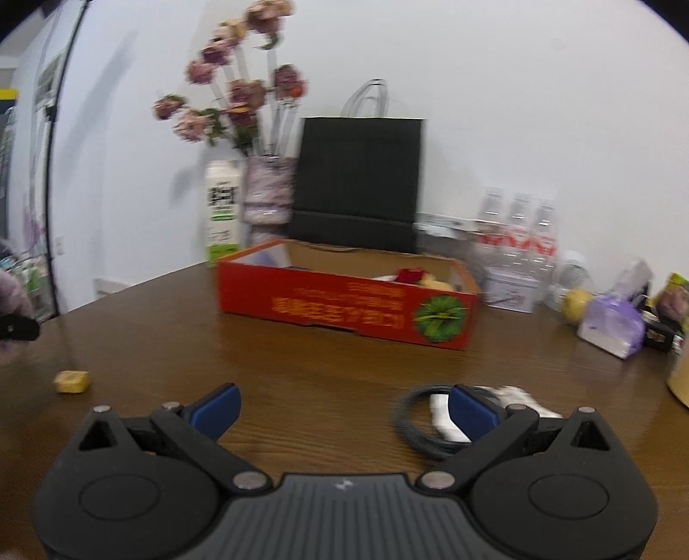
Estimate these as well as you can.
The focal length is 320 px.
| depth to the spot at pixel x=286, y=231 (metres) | 0.66 |
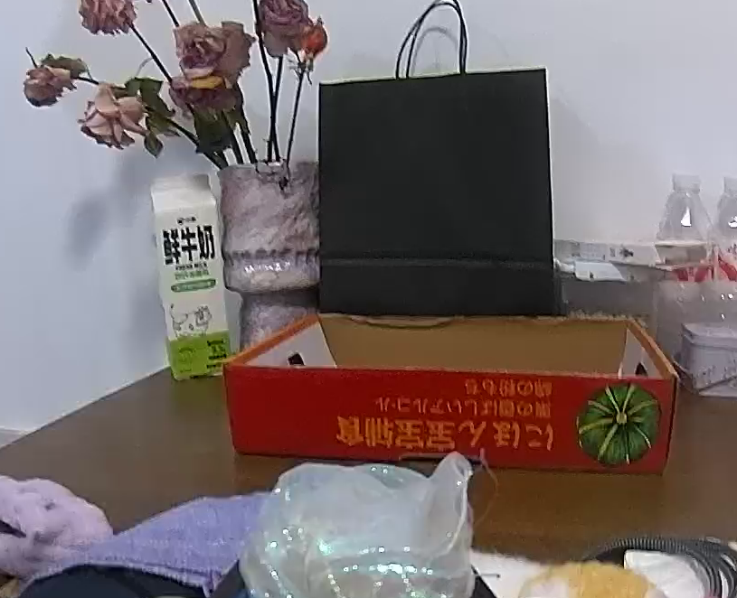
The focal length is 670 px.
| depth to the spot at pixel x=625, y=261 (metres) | 0.63 |
